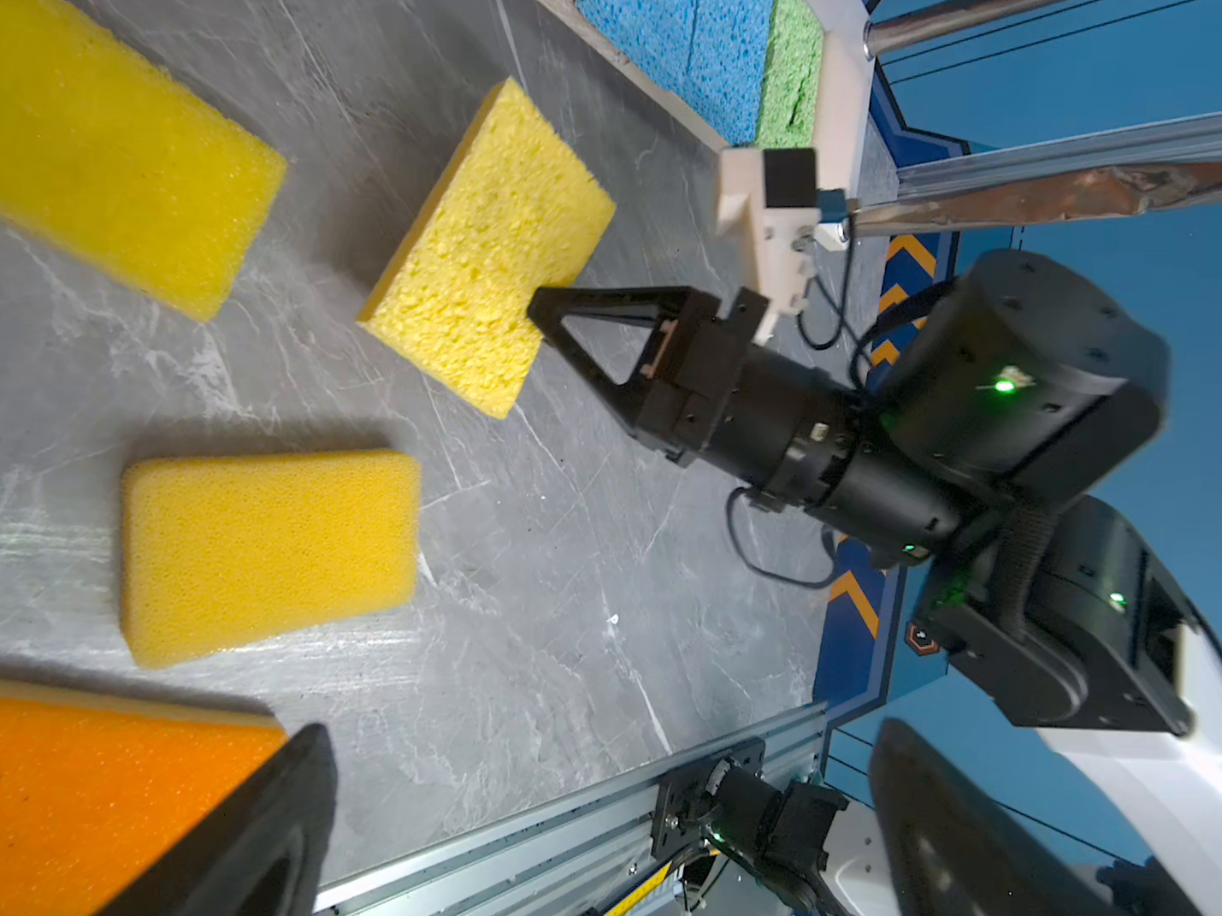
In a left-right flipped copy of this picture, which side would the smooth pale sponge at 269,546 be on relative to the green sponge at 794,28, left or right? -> right
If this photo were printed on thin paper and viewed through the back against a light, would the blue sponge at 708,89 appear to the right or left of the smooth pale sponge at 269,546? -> left
